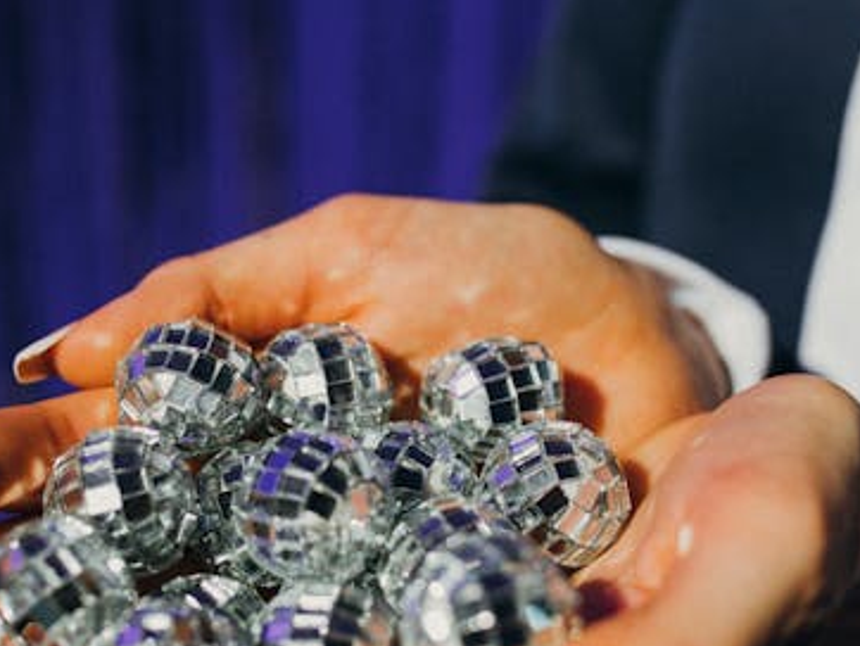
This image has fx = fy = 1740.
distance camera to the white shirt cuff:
38.6 cm
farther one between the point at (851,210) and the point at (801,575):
the point at (851,210)
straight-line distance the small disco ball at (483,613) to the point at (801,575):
5.7 cm
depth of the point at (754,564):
27.0 cm
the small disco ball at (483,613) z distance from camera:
30.4 cm
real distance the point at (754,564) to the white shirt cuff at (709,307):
12.7 cm
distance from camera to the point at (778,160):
39.2 cm
